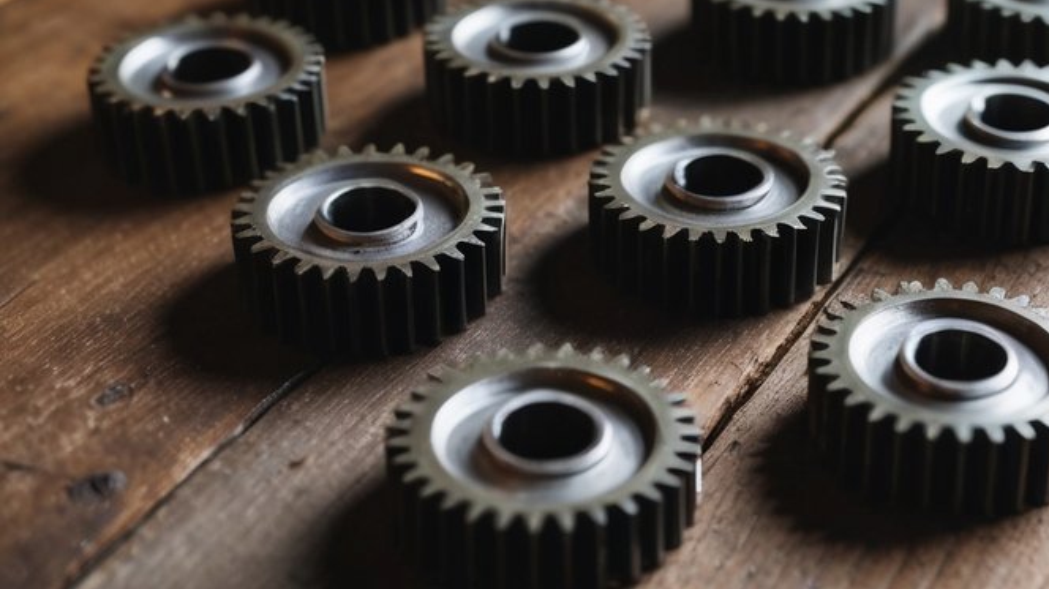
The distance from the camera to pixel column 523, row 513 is 49 centimeters.
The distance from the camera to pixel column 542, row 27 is 64 centimeters.
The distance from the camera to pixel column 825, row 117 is 63 centimeters.
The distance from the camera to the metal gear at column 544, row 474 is 50 centimeters.
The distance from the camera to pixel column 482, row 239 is 55 centimeters.
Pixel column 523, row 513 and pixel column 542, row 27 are 17 centimeters apart.
